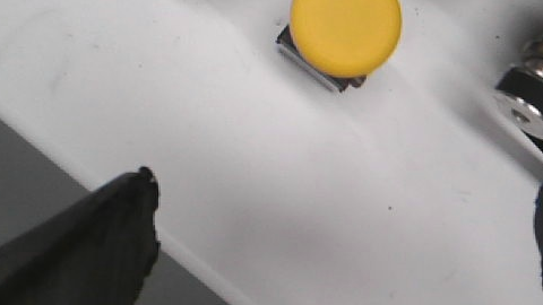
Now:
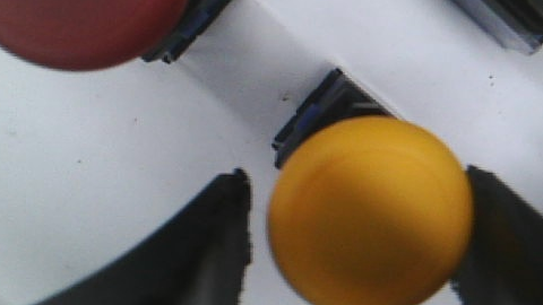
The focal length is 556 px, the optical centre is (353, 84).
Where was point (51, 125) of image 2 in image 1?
[122, 41]
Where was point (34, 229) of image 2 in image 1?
[108, 112]
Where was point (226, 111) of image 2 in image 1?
[239, 31]
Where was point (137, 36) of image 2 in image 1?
out of view
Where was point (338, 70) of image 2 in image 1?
hidden
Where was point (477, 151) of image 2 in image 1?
[411, 59]
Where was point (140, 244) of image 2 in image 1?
on the gripper
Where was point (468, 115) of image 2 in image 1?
[403, 35]
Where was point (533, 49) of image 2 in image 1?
out of view
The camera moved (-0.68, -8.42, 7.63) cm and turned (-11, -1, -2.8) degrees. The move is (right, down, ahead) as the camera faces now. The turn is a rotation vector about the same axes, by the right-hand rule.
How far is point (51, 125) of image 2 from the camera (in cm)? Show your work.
In image 1: (122, 41)
Lens distortion: small
Without the rotation = (122, 41) rotated by (11, 1, 2.8) degrees = (130, -80)
Shift in y = -80 - 125 = -205 px
Pixels from centre = -80 - 84 = -164 px
Depth = (focal length × move down - pixels from centre × move ahead) / shift = (556 × (-8.42) - (-164) × 7.63) / (-205) = (-4681.52 - (-1251.32)) / (-205) = -3430.2 / (-205) = 16.7 cm
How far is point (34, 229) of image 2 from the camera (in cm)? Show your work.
In image 1: (108, 112)
Lens distortion: small
Without the rotation = (108, 112) rotated by (11, 1, 2.8) degrees = (118, -7)
Shift in y = -7 - 229 = -236 px
Pixels from centre = -7 - 84 = -91 px
Depth = (focal length × move down - pixels from centre × move ahead) / shift = (556 × (-8.42) - (-91) × 7.63) / (-236) = (-4681.52 - (-694.33)) / (-236) = -3987.19 / (-236) = 16.9 cm
